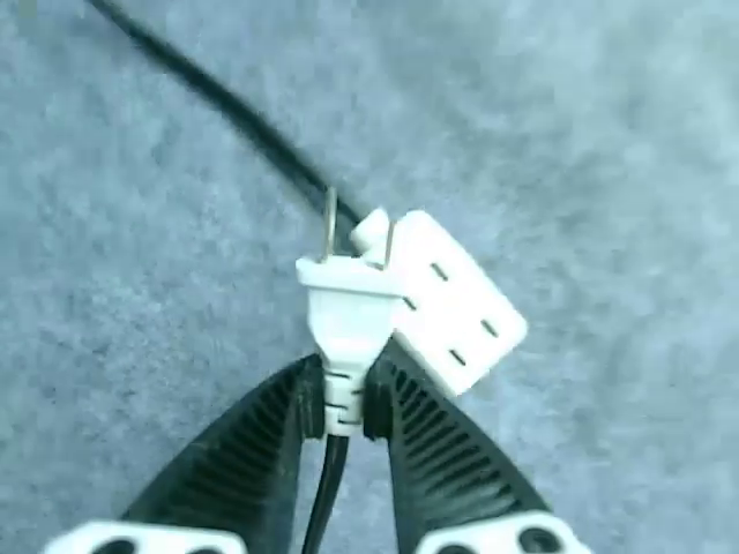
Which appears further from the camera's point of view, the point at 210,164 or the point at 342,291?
the point at 210,164

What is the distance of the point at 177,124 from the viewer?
0.484 ft

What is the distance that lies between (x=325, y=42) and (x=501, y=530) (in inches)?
5.08

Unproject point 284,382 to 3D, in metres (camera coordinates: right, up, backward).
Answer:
(-0.022, -0.023, -0.114)

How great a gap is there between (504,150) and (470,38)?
3.3 centimetres

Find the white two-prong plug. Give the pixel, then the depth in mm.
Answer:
(344, 305), 123 mm

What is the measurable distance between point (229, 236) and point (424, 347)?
6.5 centimetres

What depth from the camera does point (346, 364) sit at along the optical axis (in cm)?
12.3

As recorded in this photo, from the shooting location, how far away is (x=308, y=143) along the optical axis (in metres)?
0.150

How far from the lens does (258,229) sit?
15.2 cm

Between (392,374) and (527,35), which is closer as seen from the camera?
(392,374)

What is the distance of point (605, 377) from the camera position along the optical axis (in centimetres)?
16.2

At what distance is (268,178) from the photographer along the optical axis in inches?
5.92

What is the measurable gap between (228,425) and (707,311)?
5.71 inches

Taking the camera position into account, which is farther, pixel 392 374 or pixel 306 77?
pixel 306 77

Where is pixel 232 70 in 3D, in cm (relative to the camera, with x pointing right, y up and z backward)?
(-4.2, 5.8, -14.6)

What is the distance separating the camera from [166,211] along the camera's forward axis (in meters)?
0.150

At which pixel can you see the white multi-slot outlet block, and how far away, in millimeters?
[456,305], 138 millimeters

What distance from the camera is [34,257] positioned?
149 mm
